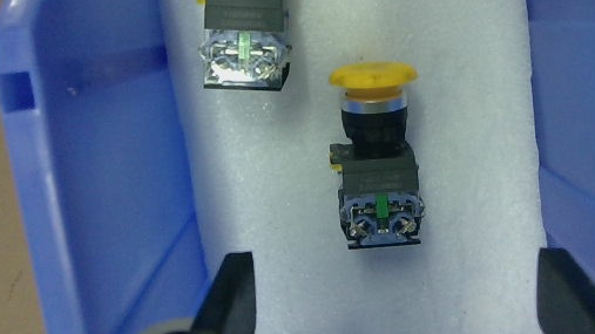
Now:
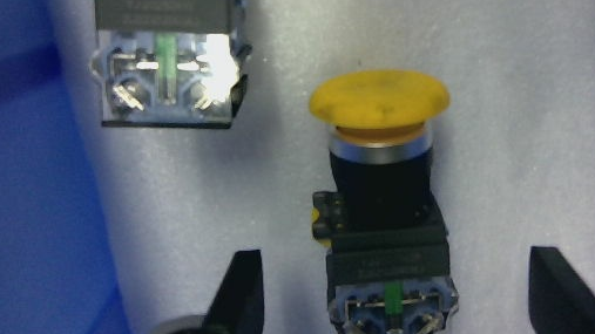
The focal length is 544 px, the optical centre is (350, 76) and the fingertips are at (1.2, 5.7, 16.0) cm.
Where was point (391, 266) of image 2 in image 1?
[380, 182]
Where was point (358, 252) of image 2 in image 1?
[359, 173]
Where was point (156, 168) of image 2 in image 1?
[226, 128]
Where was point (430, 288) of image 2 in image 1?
[405, 200]
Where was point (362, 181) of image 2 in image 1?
[361, 126]
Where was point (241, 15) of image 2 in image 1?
[287, 24]
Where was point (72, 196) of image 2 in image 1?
[172, 143]
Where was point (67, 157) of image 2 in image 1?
[170, 117]
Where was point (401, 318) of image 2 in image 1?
[387, 220]
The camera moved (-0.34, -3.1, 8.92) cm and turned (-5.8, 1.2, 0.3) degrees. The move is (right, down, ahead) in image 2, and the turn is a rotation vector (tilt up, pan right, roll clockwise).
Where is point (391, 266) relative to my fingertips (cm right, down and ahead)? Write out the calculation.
Match in image 1: (380, 182)
Lens distortion: small
Corrected for the turn = (380, 182) rotated by (5.8, -1.2, -0.3) degrees = (369, 126)
Parallax in y = 126 - 266 = -140 px
Pixels from centre = 126 - 76 = 50 px
Depth = (focal length * move down - pixels from centre * move ahead) / parallax = (544 * (-3.1) - 50 * 8.92) / (-140) = (-1686.4 - 446) / (-140) = -2132.4 / (-140) = 15.2 cm
Right of the camera = (x - centre x) * depth / focal length = (391 - 350) * 15.2 / 544 = 1.1 cm
Down from the camera = (y - centre y) * depth / focal length = (266 - 76) * 15.2 / 544 = 5.3 cm
From the fingertips = (right, down, depth) - fingertips = (1.1, 5.3, 15.2) - (1.2, 5.7, 16.0) = (-0.1, -0.4, -0.8) cm
Would closing now pinch that exact spot? yes
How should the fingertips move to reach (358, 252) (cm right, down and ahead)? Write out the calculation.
Match in image 1: (359, 173)
Lens distortion: small
Corrected for the turn = (359, 173) rotated by (5.8, -1.2, -0.3) degrees = (348, 117)
Parallax in y = 117 - 252 = -135 px
Pixels from centre = 117 - 76 = 41 px
Depth = (focal length * move down - pixels from centre * move ahead) / parallax = (544 * (-3.1) - 41 * 8.92) / (-135) = (-1686.4 - 365.72) / (-135) = -2052.12 / (-135) = 15.2 cm
Right of the camera = (x - centre x) * depth / focal length = (358 - 350) * 15.2 / 544 = 0.2 cm
Down from the camera = (y - centre y) * depth / focal length = (252 - 76) * 15.2 / 544 = 4.9 cm
From the fingertips = (right, down, depth) - fingertips = (0.2, 4.9, 15.2) - (1.2, 5.7, 16.0) = (-1.0, -0.8, -0.8) cm
Would closing now pinch that exact spot? yes
